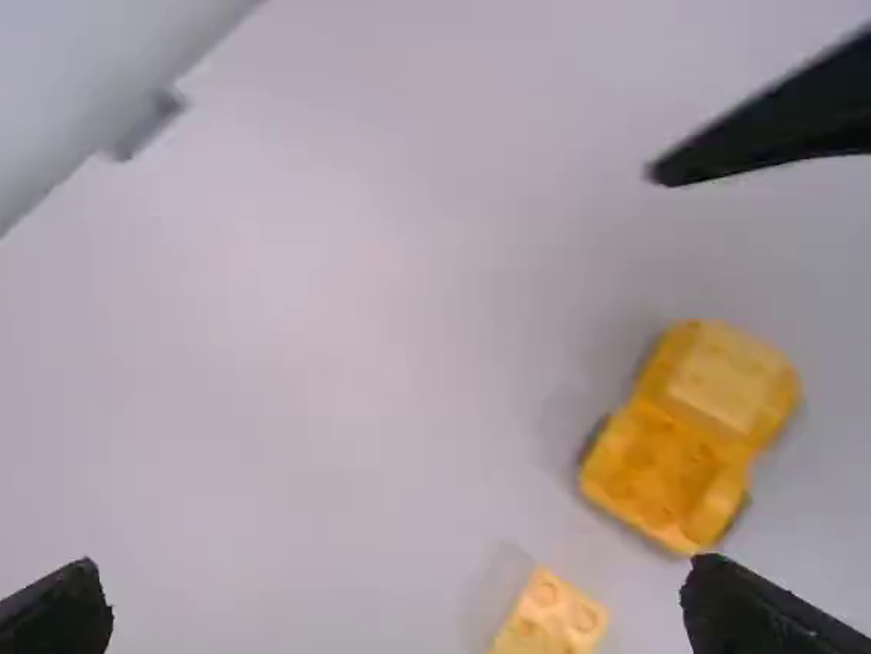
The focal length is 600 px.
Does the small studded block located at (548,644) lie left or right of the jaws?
right
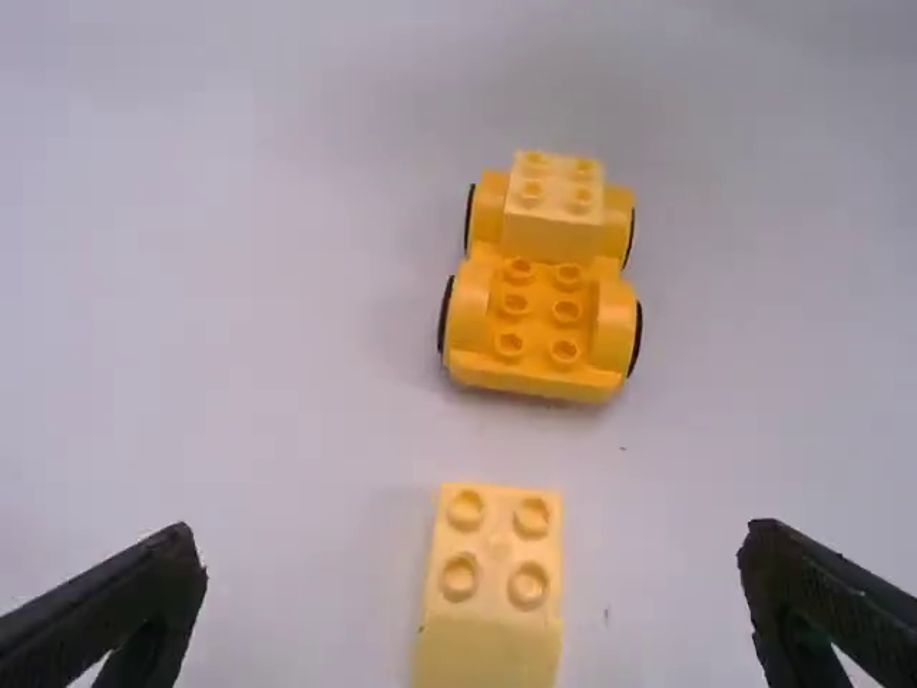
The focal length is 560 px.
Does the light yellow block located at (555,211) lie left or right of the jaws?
right
